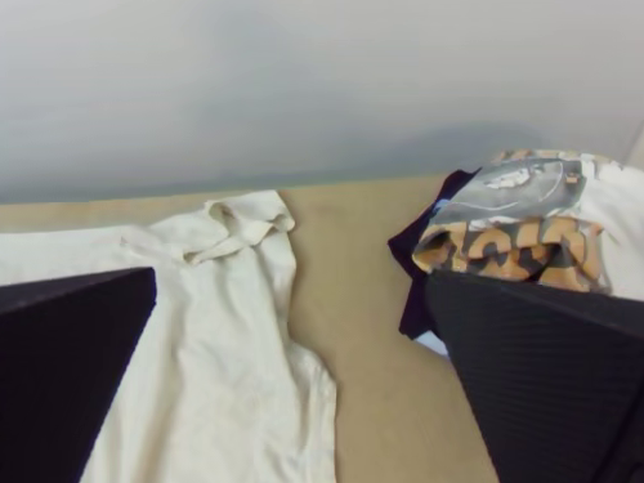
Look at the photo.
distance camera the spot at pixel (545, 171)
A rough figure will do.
0.32 meters
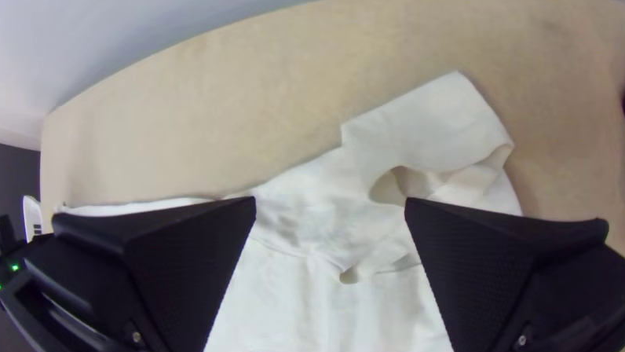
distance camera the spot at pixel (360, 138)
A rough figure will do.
0.16 meters
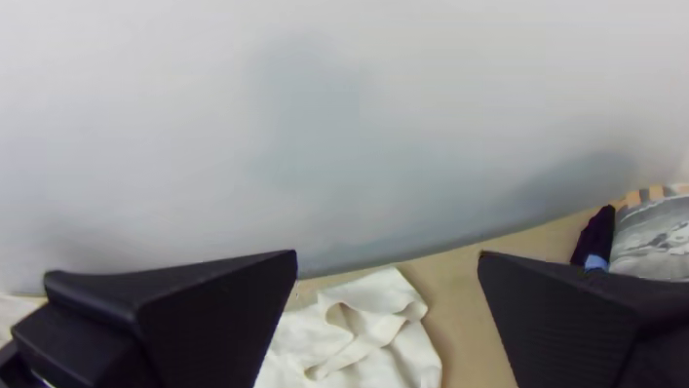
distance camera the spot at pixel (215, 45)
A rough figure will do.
0.21 meters
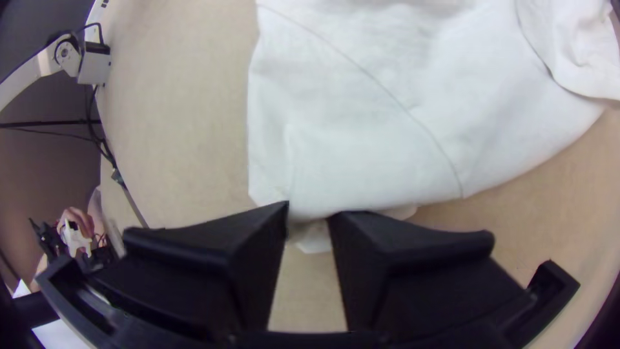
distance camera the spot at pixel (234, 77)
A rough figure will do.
0.13 meters
